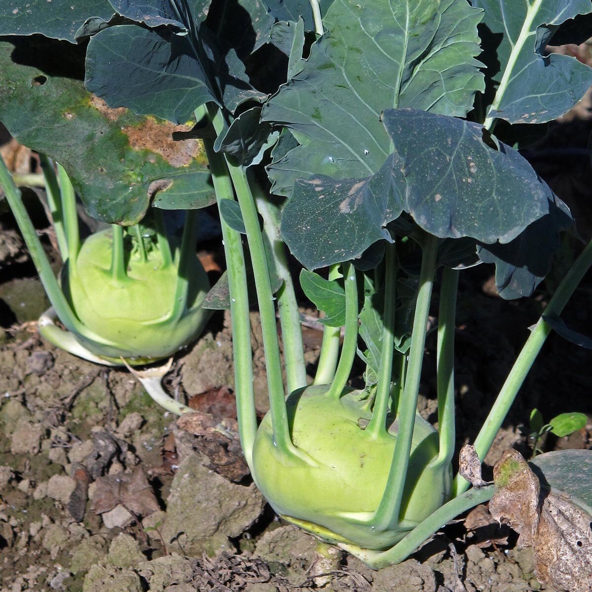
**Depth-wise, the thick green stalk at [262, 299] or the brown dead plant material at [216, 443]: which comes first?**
the thick green stalk

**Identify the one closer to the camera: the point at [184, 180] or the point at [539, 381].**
the point at [184, 180]

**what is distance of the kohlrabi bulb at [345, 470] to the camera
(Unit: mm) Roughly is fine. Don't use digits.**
four hundred forty-six millimetres

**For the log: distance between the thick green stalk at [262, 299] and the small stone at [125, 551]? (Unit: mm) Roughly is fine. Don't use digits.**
one hundred fifty-eight millimetres

